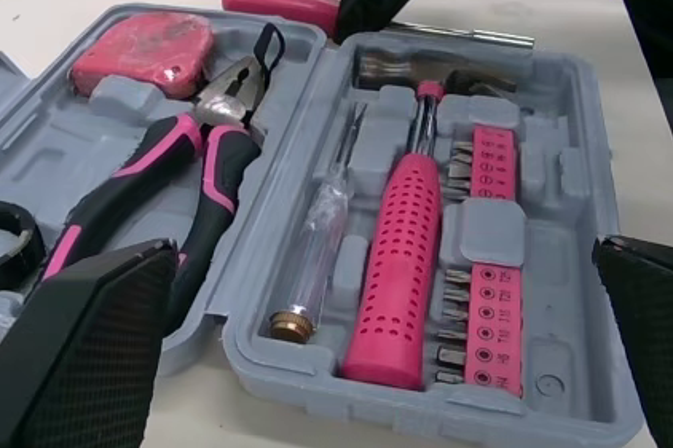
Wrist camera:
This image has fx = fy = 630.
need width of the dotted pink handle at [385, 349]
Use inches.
0.8 in
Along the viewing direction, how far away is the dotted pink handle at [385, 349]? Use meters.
0.182 m
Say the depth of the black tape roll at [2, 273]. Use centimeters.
20.6 cm
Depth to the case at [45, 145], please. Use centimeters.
26.3 cm
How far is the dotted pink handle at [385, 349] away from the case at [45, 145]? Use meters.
0.173 m
